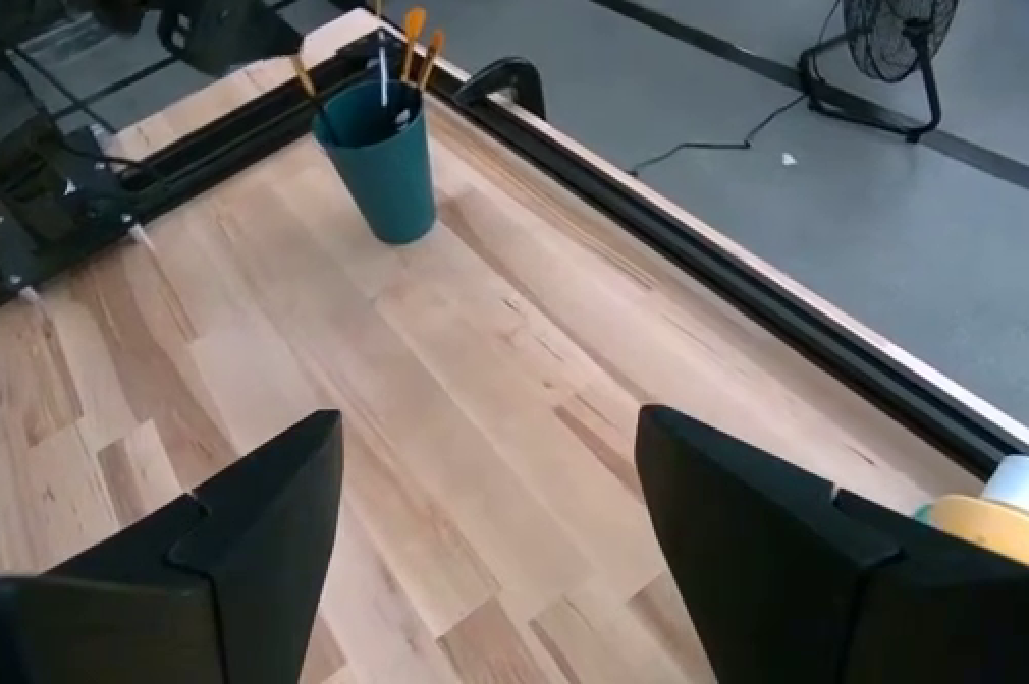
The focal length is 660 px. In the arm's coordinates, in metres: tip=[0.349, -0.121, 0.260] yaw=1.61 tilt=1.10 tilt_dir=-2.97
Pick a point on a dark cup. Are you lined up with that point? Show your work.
Dark cup: at (377, 151)
Going straight down, the gripper lands: below the image
Offset right in the image ≈ -0.092 m
Offset up in the image ≈ 0.325 m
Image right, in the arm's axes = (cos(yaw), sin(yaw)) = (cos(1.61), sin(1.61)) = (-0.039, 0.999)
Image up, in the arm's axes = (-sin(yaw), cos(yaw)) = (-0.999, -0.039)
Move = offset right × image right + offset up × image up = -0.092 × (-0.039, 0.999) + 0.325 × (-0.999, -0.039) = (-0.321, -0.105) m
Target = tip + move = (0.349, -0.121) + (-0.321, -0.105) = (0.028, -0.226) m
Length of the move = √((-0.321)² + (-0.105)²) = 0.338 m
Lined up (within 0.02 m)? 0.338 ≥ 0.02, so no
